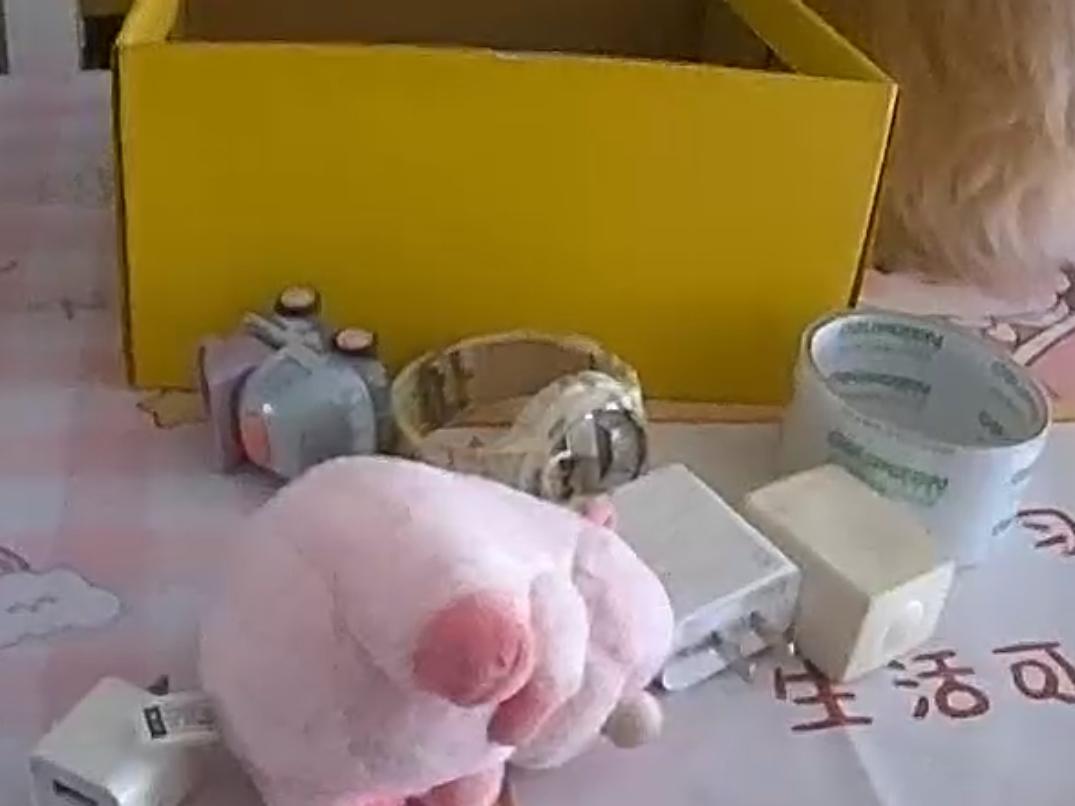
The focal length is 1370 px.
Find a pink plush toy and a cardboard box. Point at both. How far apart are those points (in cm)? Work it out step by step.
Pink plush toy: pixel (410, 631), depth ≈ 25.2 cm
Cardboard box: pixel (450, 128), depth ≈ 38.2 cm
Gap in the image plane ≈ 14.0 cm
Depth gap = 38.2 - 25.2 = 13.0 cm
Total distance = √(gap in the image plane² + depth gap²) = √(14.0² + 13.0²) = 19.1 cm
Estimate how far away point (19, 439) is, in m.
0.420
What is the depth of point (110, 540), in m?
0.382
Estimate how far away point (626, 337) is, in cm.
43.0
